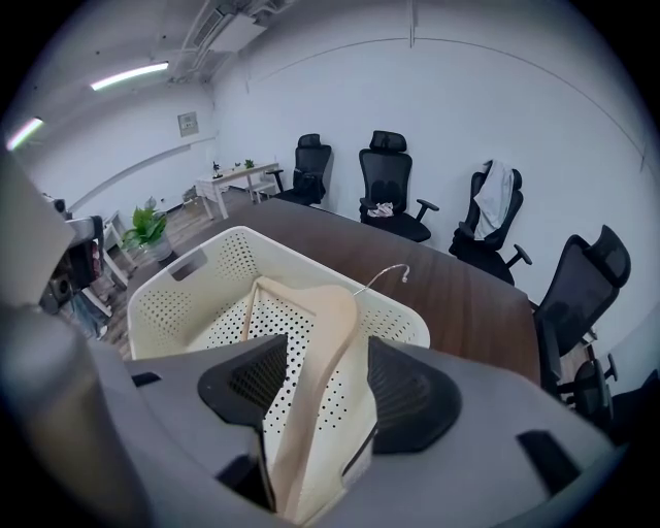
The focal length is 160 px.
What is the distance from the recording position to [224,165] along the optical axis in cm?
329.6

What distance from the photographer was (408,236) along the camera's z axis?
111.3 centimetres

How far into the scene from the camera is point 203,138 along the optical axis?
8.428 feet

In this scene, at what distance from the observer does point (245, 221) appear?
609 millimetres

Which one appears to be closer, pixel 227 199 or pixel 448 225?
pixel 448 225

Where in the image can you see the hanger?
[324, 320]

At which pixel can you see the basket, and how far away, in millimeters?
[186,269], 221 millimeters

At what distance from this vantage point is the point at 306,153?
167.9 cm

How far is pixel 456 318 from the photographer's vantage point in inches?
11.04

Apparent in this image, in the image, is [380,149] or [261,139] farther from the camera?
[261,139]

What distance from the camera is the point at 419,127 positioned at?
1006 millimetres

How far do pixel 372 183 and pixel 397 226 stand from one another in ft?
1.48

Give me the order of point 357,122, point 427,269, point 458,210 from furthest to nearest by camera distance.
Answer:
point 357,122 > point 458,210 > point 427,269

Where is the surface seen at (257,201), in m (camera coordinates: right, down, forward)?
(-1.334, -1.119, 2.647)

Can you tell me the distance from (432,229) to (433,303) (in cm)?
146.2

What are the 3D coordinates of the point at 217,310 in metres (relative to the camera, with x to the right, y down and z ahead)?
(-0.243, 0.107, 0.288)

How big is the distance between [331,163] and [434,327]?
6.582 ft

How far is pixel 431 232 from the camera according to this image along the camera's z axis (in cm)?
145.4

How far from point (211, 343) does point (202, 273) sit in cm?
13.7
